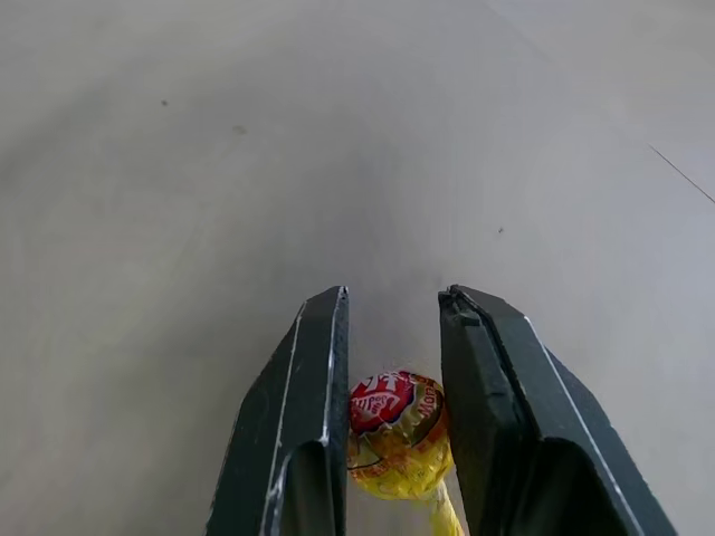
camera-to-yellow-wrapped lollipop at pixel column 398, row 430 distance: 8.5 cm
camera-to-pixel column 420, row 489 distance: 8.4 cm
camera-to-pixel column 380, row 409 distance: 8.8 cm
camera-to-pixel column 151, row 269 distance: 10.6 cm
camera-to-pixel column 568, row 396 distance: 6.1 cm
